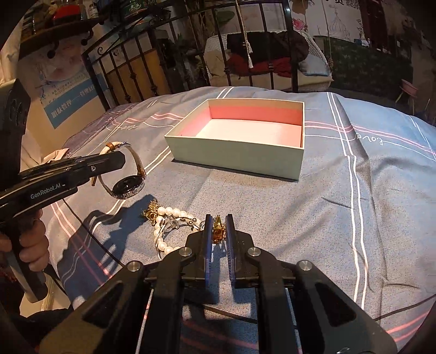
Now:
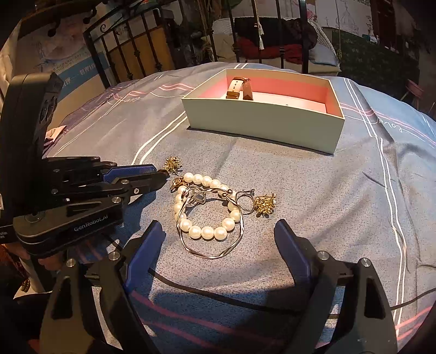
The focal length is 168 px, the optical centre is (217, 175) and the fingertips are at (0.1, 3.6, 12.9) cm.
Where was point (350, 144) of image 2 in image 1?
[317, 168]
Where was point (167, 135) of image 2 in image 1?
[155, 167]
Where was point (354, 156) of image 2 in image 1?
[318, 181]
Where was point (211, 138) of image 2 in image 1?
[190, 170]
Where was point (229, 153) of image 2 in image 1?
[202, 186]
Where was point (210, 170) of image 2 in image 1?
[185, 201]
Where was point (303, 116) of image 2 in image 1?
[265, 150]
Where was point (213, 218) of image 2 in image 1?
[184, 240]
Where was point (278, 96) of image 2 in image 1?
[256, 123]
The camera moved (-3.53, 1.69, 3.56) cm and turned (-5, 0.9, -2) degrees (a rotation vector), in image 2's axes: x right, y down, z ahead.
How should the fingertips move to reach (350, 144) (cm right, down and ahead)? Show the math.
Match in image 1: (317, 168)
Lens distortion: too large to triangulate
Estimated depth ≈ 16.1 cm
Right of the camera ≈ 16.8 cm
Down from the camera ≈ -3.9 cm
Offset = (right, down, depth) − fingertips = (16.8, -3.9, 16.1) − (0.1, 3.6, 12.9) = (16.7, -7.5, 3.2) cm
Between the fingers? no
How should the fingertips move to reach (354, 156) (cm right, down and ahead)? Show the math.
Match in image 1: (318, 181)
Lens distortion: too large to triangulate
Estimated depth ≈ 14.3 cm
Right of the camera ≈ 15.6 cm
Down from the camera ≈ -2.2 cm
Offset = (right, down, depth) − fingertips = (15.6, -2.2, 14.3) − (0.1, 3.6, 12.9) = (15.5, -5.8, 1.4) cm
Between the fingers? no
